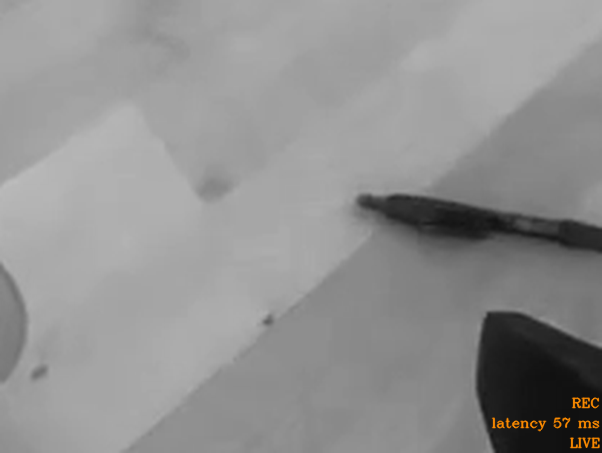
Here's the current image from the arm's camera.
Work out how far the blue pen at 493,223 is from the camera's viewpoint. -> 15.5 in
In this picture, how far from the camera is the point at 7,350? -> 9.2 in
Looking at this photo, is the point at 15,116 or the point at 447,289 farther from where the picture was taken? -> The point at 447,289
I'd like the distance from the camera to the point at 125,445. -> 11.8 in
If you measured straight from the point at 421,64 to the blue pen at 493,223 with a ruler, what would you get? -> 2.8 in
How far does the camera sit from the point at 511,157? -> 16.1 in
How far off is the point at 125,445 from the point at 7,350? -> 3.1 in
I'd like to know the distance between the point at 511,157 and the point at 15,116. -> 8.3 in
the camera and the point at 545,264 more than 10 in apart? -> Yes
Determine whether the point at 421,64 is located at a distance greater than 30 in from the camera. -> No
